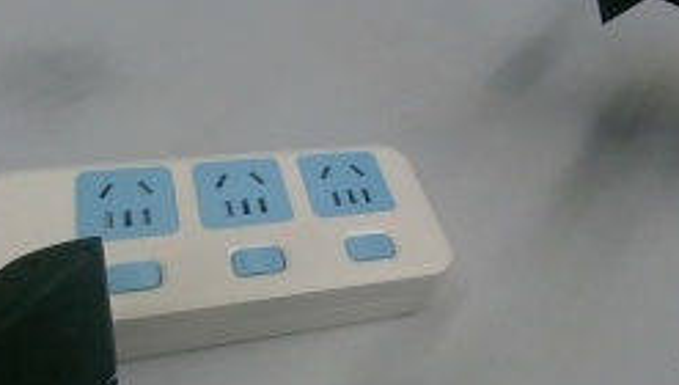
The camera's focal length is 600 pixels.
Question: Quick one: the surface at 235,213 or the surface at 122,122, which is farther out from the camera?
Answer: the surface at 122,122

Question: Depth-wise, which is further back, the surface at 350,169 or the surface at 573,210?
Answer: the surface at 573,210

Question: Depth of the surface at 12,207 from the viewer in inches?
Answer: 8.2 in

